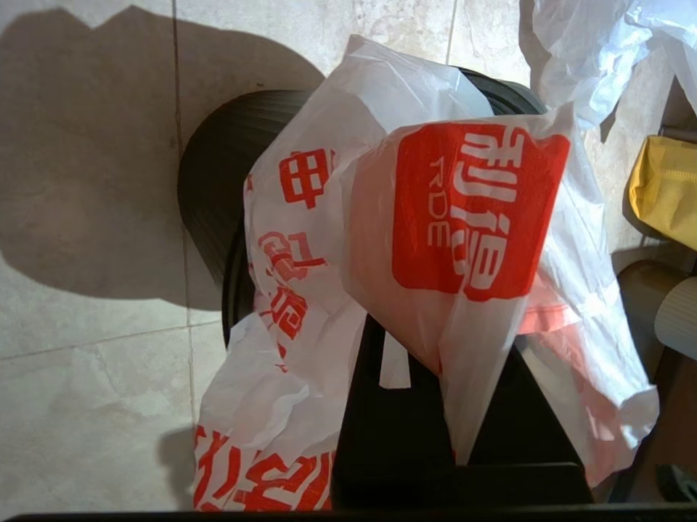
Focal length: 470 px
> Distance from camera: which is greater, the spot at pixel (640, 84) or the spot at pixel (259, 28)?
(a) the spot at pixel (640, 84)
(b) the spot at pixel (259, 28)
a
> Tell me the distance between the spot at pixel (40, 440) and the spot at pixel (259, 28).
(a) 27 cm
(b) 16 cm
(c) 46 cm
c
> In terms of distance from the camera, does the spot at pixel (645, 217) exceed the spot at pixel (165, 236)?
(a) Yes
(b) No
a
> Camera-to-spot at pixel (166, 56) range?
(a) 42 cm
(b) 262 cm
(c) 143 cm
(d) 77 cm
a
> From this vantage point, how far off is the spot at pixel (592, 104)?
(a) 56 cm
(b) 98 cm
a
